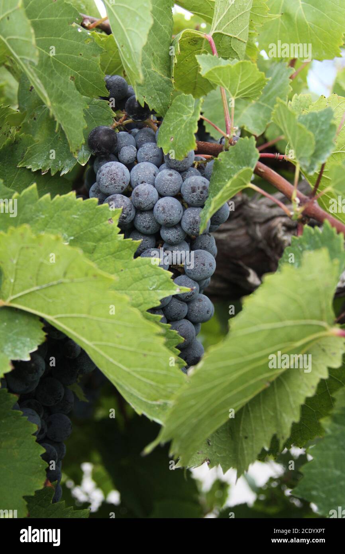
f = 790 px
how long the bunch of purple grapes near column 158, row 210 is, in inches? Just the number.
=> 5.2
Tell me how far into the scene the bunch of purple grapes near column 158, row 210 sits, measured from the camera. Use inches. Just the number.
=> 13.7
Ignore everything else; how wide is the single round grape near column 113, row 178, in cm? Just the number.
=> 1.5
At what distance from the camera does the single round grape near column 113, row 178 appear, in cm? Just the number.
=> 35.3
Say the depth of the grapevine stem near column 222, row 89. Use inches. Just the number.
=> 14.0
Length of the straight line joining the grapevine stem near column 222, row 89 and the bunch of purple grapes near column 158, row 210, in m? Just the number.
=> 0.062
